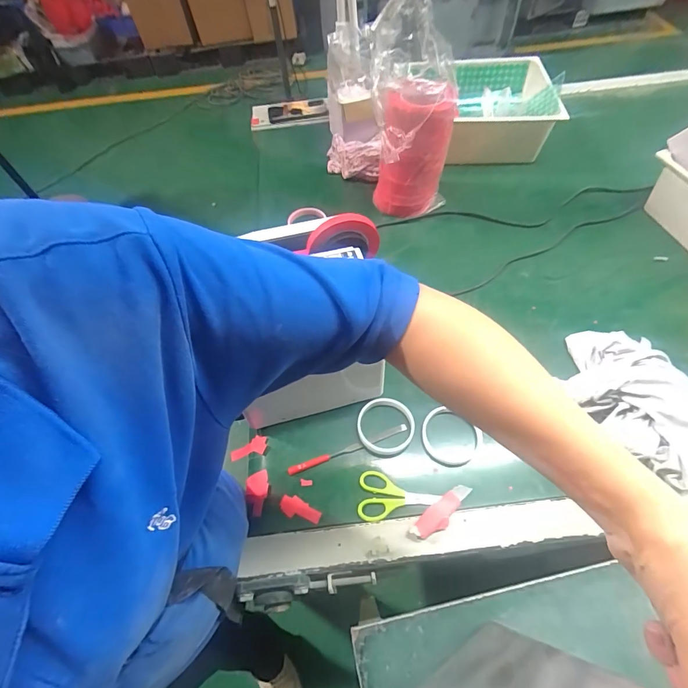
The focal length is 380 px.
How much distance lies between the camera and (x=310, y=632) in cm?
104.3

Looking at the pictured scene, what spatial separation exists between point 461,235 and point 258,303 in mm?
666

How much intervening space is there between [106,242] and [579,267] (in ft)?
2.564

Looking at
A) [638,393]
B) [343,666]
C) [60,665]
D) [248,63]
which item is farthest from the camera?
[248,63]

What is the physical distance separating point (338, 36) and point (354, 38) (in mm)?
45

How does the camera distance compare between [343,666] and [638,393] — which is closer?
[638,393]

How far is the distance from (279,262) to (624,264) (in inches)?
29.44

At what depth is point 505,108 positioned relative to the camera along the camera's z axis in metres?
0.946

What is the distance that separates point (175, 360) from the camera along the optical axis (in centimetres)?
20.8

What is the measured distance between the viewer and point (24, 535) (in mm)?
157

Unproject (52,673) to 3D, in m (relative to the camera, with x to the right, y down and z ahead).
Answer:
(-0.150, 0.170, 0.196)

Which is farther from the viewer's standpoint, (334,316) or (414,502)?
(414,502)

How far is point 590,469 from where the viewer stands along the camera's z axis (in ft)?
0.669

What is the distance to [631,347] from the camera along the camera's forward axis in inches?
22.90

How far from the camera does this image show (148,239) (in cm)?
18.8

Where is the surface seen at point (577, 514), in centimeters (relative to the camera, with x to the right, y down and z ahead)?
(30.0, 21.9, 48.9)

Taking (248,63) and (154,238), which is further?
(248,63)

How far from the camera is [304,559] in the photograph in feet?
1.576

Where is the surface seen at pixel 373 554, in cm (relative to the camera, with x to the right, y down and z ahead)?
(3.7, 26.5, 48.0)

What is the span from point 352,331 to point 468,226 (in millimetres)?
647

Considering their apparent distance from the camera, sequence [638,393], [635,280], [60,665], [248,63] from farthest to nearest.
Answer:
[248,63], [635,280], [638,393], [60,665]

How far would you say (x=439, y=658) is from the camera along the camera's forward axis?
425mm

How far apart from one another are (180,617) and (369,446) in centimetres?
29.2
